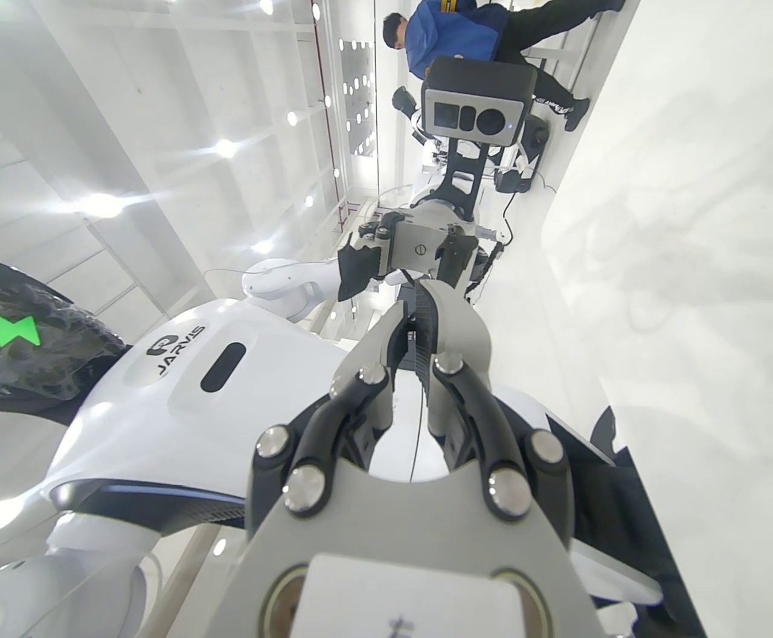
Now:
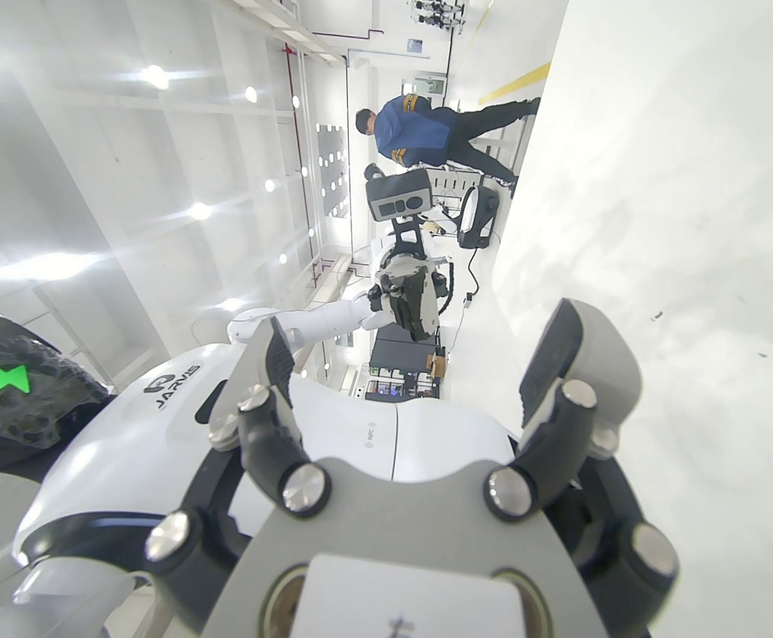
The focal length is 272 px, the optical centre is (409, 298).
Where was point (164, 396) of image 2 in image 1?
[166, 361]
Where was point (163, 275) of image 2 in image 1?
[197, 217]
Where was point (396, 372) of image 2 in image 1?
hidden
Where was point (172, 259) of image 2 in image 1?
[204, 200]
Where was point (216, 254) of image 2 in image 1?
[245, 195]
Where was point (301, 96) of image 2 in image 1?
[321, 4]
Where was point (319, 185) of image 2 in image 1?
[344, 118]
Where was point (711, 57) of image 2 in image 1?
out of view
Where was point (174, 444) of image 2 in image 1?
[179, 414]
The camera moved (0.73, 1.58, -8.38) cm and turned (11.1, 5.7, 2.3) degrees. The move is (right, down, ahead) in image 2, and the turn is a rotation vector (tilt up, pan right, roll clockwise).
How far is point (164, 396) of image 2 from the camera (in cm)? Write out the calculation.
Match in image 1: (166, 361)
Lens distortion: small
With the camera's turn undone = (166, 361) rotated by (-11.1, -5.7, -2.3) degrees = (95, 443)
Shift in x = 95 - 164 = -69 px
Pixels from centre = 95 - 409 = -314 px
Depth = (focal length * move right - pixels from centre * move ahead) / shift = (272 * 0.73 - (-314) * (-8.38)) / (-69) = (198.56 - 2631.32) / (-69) = -2432.76 / (-69) = 35.3 cm
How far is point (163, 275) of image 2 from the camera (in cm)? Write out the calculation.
Match in image 1: (197, 217)
Lens distortion: small
With the camera's turn undone = (197, 217) rotated by (-11.1, -5.7, -2.3) degrees = (157, 277)
Shift in x = 157 - 163 = -6 px, too small to triangulate
Depth by eye ≈ 354.0 cm
